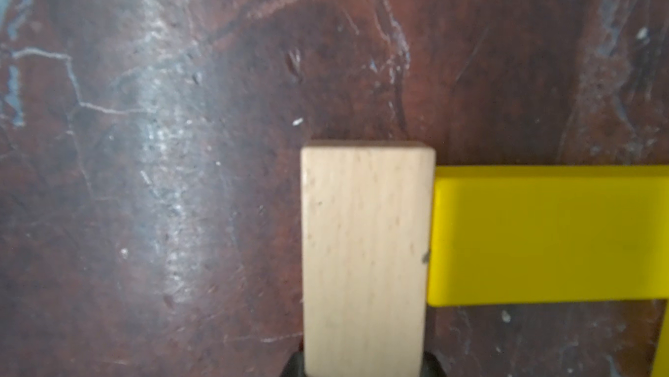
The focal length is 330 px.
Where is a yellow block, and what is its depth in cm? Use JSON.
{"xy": [539, 232], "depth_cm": 7.8}
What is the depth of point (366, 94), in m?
0.083
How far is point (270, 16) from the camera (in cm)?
7.8
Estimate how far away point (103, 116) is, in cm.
8.0
